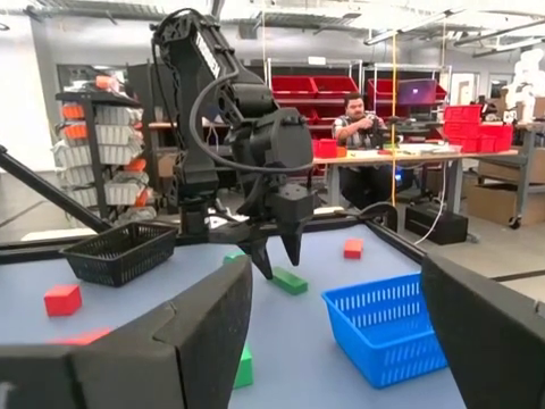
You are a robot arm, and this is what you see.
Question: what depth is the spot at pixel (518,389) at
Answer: The z-distance from the camera to the spot at pixel (518,389) is 0.06 metres.

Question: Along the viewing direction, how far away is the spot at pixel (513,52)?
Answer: In camera coordinates, the spot at pixel (513,52) has a depth of 4.73 metres.

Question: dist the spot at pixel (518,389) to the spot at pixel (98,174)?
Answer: From the spot at pixel (518,389) to the spot at pixel (98,174) it is 2.85 metres.

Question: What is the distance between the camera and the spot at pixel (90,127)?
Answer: Measured from the camera, the spot at pixel (90,127) is 2.54 metres away.

